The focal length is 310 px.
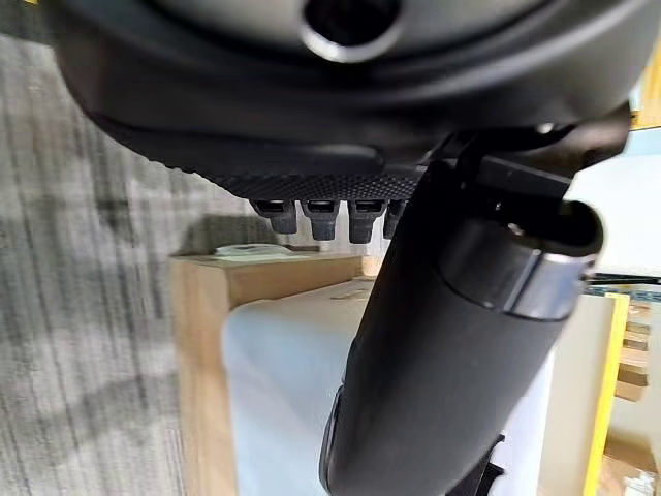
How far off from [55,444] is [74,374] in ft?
0.29

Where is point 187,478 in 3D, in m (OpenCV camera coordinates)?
(-0.259, 0.358, 0.508)

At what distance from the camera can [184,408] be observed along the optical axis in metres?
0.49

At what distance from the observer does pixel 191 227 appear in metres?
0.47

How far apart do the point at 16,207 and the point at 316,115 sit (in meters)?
0.46

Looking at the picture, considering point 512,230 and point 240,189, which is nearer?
point 512,230

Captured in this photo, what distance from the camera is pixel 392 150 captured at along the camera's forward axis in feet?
0.19

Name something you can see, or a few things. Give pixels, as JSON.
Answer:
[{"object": "wooden-edged white panel", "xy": [206, 341]}]

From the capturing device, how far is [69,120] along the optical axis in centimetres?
36.4

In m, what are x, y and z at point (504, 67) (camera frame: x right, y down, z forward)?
(0.022, -0.026, 0.042)

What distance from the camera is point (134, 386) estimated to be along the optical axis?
44.0cm

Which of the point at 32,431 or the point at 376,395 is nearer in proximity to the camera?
the point at 376,395

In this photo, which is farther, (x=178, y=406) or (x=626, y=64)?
(x=178, y=406)

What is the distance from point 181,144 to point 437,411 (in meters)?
0.07

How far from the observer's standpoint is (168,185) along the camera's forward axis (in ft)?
1.46

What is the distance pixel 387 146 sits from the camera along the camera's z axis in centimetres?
5.7

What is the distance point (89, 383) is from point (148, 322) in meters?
0.10

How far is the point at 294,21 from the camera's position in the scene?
4.1 cm
